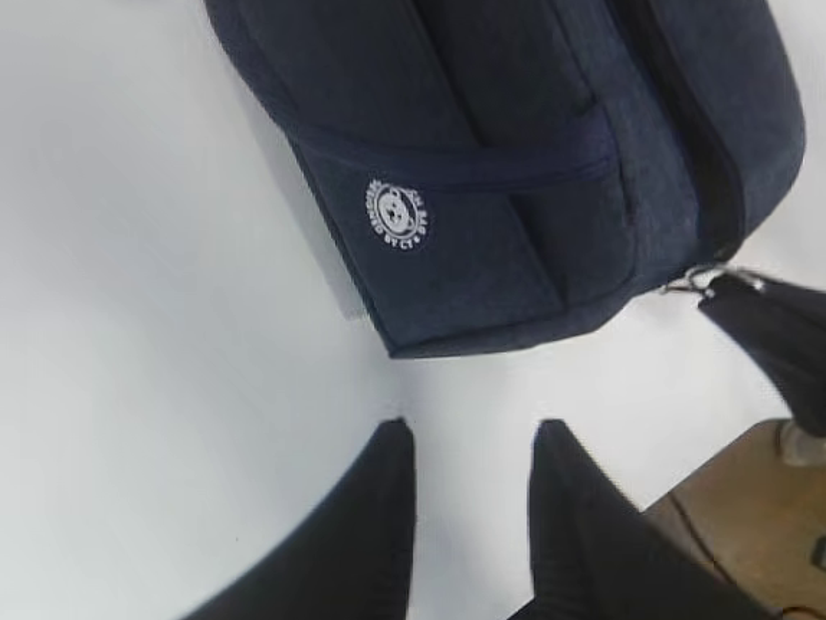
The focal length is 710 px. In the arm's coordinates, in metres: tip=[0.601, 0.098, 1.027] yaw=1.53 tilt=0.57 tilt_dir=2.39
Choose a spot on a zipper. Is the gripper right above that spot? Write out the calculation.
Zipper: at (714, 174)
Where the gripper would land: (271, 380)
Error right in the picture ≈ 0.131 m
Error up in the picture ≈ 0.082 m
Picture right, in the arm's axes = (cos(yaw), sin(yaw)) = (cos(1.53), sin(1.53)) = (0.041, 0.999)
Picture up, in the arm's axes = (-sin(yaw), cos(yaw)) = (-0.999, 0.041)
Move = error right × picture right + error up × picture up = 0.131 × (0.041, 0.999) + 0.082 × (-0.999, 0.041) = (-0.077, 0.134) m
Goal = tip + move = (0.601, 0.098) + (-0.077, 0.134) = (0.524, 0.232) m
Length of the move = √((-0.077)² + 0.134²) = 0.155 m
Lined up (within 0.02 m)? 0.155 ≥ 0.02, so no
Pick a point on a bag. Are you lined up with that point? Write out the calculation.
Bag: at (528, 141)
Where the gripper would land: (271, 380)
Error right in the picture ≈ 0.053 m
Error up in the picture ≈ 0.085 m
Picture right, in the arm's axes = (cos(yaw), sin(yaw)) = (cos(1.53), sin(1.53)) = (0.041, 0.999)
Picture up, in the arm's axes = (-sin(yaw), cos(yaw)) = (-0.999, 0.041)
Move = error right × picture right + error up × picture up = 0.053 × (0.041, 0.999) + 0.085 × (-0.999, 0.041) = (-0.083, 0.056) m
Goal = tip + move = (0.601, 0.098) + (-0.083, 0.056) = (0.518, 0.154) m
Length of the move = √((-0.083)² + 0.056²) = 0.100 m
Lined up (within 0.02 m)? 0.100 ≥ 0.02, so no
